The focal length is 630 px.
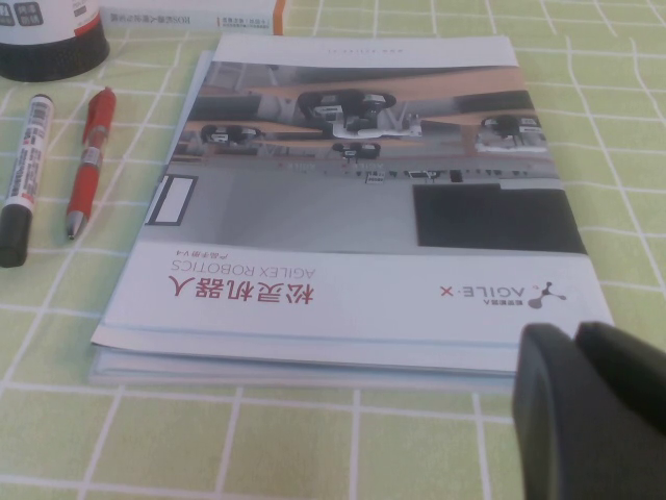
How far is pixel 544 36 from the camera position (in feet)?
1.583

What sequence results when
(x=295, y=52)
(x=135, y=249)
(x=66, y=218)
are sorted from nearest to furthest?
(x=135, y=249) → (x=66, y=218) → (x=295, y=52)

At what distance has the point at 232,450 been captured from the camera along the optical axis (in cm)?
23.3

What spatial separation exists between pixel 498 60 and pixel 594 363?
379 mm

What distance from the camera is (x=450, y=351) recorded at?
0.257 m

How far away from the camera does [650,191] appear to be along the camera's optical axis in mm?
354

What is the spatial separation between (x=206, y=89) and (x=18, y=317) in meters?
0.193

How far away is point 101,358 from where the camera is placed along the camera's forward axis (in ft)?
0.836

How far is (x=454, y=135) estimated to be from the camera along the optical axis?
0.369 m

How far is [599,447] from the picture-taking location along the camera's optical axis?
70mm

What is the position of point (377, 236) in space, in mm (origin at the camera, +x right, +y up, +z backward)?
(25, 10, -305)

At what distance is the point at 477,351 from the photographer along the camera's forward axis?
25.7 cm

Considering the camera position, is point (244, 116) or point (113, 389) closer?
point (113, 389)

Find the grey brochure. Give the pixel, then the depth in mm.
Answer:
(354,208), 320 mm

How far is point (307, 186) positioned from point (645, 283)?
0.172 meters

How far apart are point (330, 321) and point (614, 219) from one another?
6.80 inches

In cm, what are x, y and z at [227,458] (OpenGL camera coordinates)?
(-3.5, -7.4, -23.0)

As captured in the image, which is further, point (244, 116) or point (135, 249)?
point (244, 116)
